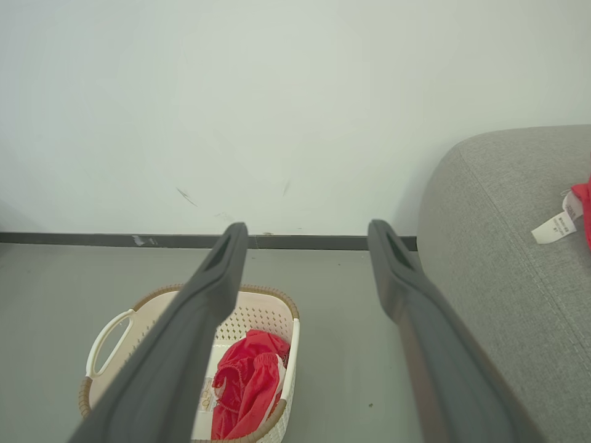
Which sits closer to the camera, the point at (521, 272) or the point at (384, 395), in this frame?
Answer: The point at (521, 272) sits closer.
Range to the point at (218, 176)?
Answer: 69.8 centimeters.
Does the camera see the point at (513, 122) from a shorter distance than the point at (440, 368)?
Answer: no
Estimate the camera's range to the point at (262, 427).
Answer: Close to 35.4 centimeters.
How far away from the viewer does the point at (242, 357) sit?
Answer: The camera is 50.6 centimeters from the point at (242, 357).
